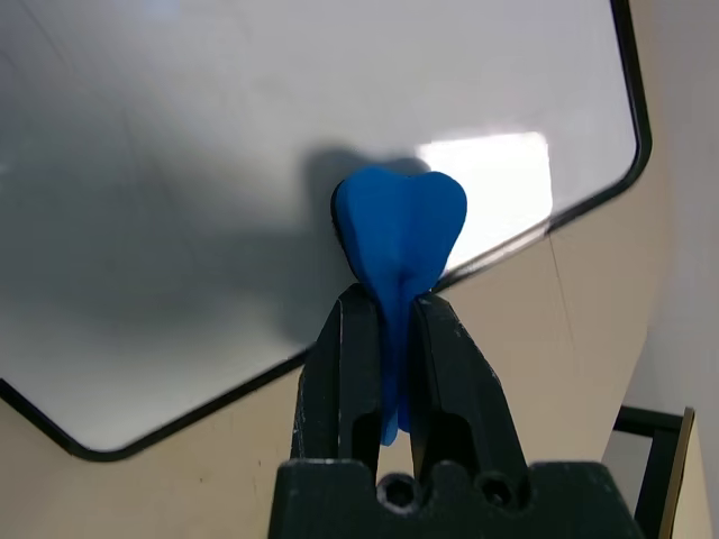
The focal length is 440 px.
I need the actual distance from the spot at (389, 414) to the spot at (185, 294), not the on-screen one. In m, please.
~0.064 m
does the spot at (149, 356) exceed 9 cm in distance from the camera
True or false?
true
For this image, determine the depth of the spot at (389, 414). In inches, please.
~4.2 in
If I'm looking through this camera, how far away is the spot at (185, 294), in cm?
~12.4 cm
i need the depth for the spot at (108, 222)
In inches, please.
~4.4 in
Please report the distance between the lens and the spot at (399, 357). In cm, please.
~11.0 cm
